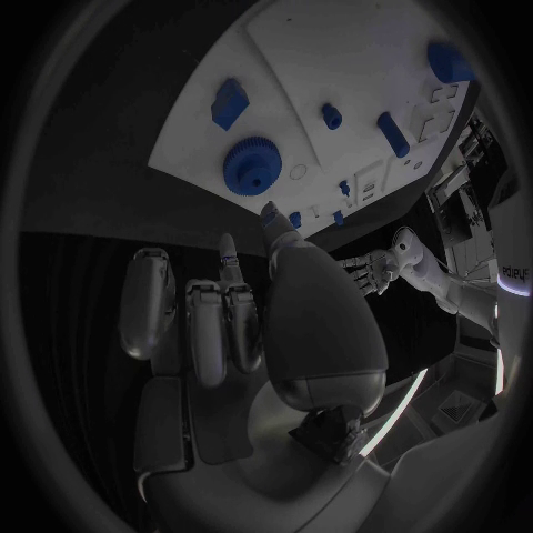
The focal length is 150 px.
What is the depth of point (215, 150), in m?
0.116
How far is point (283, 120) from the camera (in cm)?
10.6
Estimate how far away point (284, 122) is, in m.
0.108
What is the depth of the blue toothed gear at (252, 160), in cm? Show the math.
Actual span ≈ 5.0 cm
Edge pixels: (252, 137), (252, 194)
Span in the image = 194 - 137 = 57 px
Distance = focal length × actual span / span in the image = 150 × 5.0 / 57 = 13.2 cm
